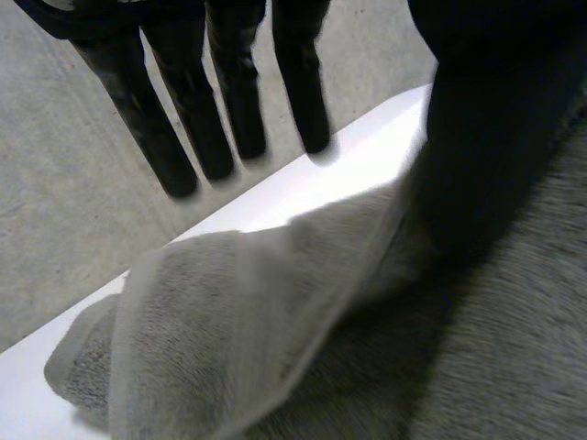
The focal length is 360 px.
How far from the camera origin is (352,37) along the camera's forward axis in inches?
32.06

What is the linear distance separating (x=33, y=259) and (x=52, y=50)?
274 millimetres

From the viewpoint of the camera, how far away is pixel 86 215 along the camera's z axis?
0.49 metres

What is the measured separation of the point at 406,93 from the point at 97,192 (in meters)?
0.68

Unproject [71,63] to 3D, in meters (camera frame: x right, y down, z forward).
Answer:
(-0.300, -0.216, 0.482)

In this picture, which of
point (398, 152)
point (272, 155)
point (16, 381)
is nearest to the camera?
point (16, 381)

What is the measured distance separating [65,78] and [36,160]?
4.65 inches

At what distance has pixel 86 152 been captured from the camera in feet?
1.62

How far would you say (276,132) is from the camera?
27.15 inches

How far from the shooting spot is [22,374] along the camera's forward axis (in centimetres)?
34.2

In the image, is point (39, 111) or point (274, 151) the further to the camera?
point (274, 151)

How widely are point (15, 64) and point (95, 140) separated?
0.398 feet

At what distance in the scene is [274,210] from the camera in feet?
1.48

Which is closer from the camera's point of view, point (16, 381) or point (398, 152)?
point (16, 381)

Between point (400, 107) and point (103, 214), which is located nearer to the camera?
point (103, 214)

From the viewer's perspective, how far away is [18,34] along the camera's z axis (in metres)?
0.45

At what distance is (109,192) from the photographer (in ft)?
1.68

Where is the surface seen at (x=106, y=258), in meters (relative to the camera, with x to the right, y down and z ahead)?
(-0.268, 0.051, 0.511)

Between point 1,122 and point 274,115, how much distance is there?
415 mm

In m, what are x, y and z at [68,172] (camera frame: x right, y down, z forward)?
(-0.304, -0.068, 0.480)

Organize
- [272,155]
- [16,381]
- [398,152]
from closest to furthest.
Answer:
[16,381] < [398,152] < [272,155]

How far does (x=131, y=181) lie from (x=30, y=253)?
0.516 feet

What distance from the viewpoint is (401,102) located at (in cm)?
74.6
